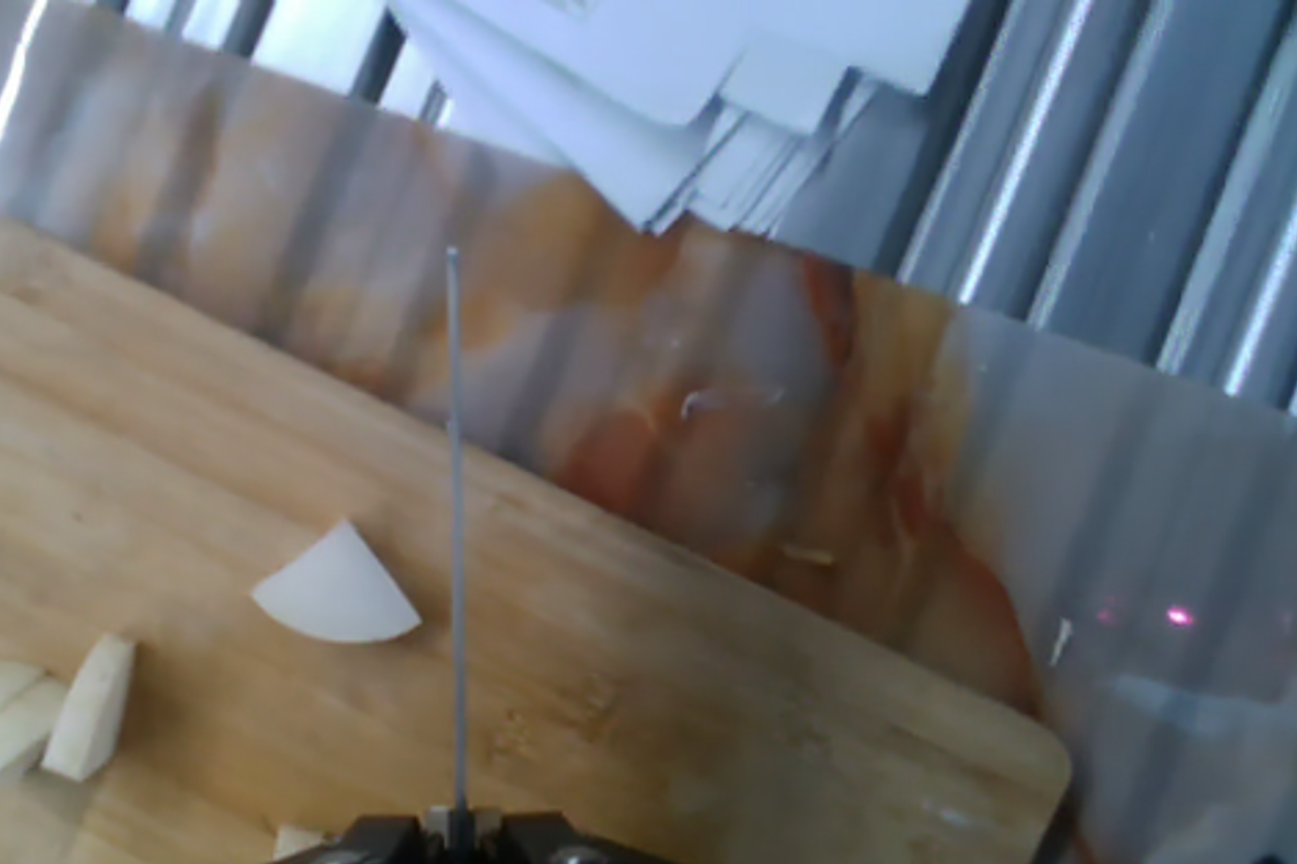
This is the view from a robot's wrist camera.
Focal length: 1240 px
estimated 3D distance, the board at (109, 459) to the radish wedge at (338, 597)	7.4 cm
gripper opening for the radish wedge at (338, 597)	2.7 cm
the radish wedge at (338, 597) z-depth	33.2 cm
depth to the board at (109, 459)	34.1 cm
